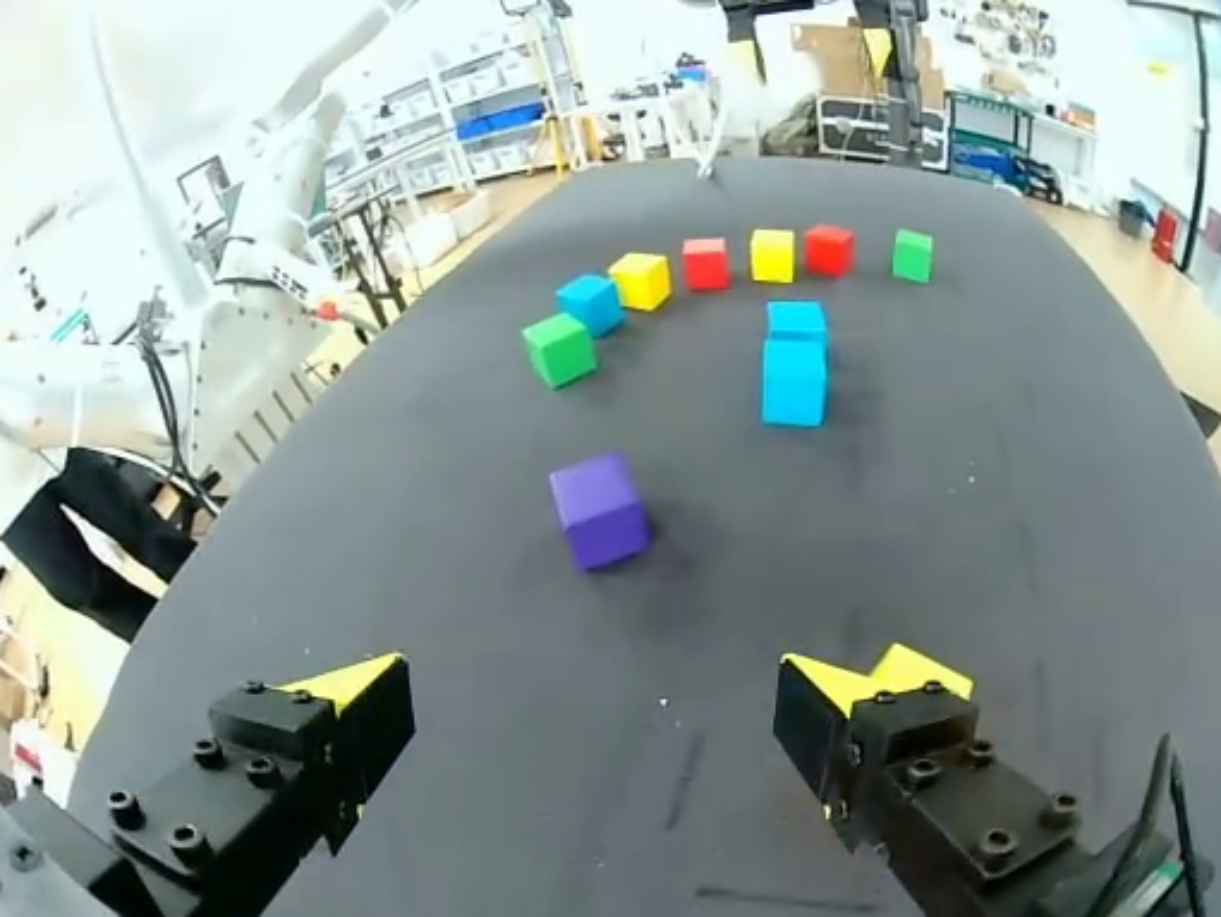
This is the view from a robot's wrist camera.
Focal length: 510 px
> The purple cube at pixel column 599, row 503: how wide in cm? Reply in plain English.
Edge to edge, the purple cube at pixel column 599, row 503 spans 3 centimetres.
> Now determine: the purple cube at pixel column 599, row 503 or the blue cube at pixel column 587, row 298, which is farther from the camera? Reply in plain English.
Checking the purple cube at pixel column 599, row 503 against the blue cube at pixel column 587, row 298, the farther from the camera turns out to be the blue cube.
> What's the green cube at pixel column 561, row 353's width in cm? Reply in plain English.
The green cube at pixel column 561, row 353 is roughly 4 centimetres across.
